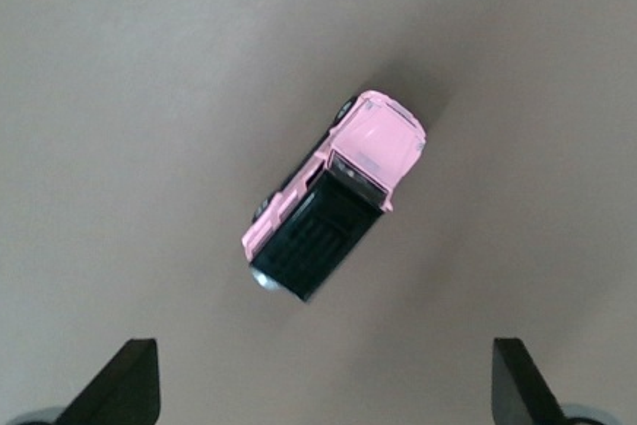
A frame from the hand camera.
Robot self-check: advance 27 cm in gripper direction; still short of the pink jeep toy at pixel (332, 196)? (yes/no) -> no
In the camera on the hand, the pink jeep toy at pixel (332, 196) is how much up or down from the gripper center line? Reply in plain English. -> In the gripper's own frame, the pink jeep toy at pixel (332, 196)'s up/down displacement from the approach line is 1.6 cm up.
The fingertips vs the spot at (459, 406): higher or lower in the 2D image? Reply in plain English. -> In the 2D image, the fingertips appear higher than the spot at (459, 406).
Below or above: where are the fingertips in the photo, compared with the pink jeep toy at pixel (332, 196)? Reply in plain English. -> In the photo, the fingertips are below the pink jeep toy at pixel (332, 196).
